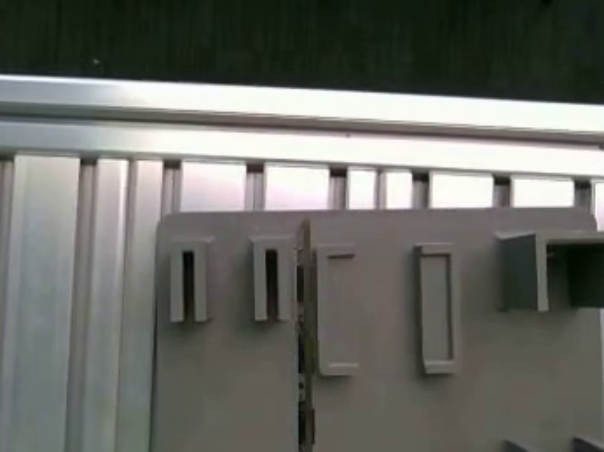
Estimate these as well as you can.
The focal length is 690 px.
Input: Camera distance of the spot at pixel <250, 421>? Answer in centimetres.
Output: Its depth is about 31.4 cm.
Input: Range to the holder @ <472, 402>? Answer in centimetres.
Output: About 32.3 cm.
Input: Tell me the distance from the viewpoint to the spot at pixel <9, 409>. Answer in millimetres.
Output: Close to 311 mm.
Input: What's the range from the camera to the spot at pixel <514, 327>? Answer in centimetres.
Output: It's 32.7 cm away.
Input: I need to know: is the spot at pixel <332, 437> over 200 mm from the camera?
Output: yes
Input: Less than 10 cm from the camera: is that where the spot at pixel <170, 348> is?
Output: no
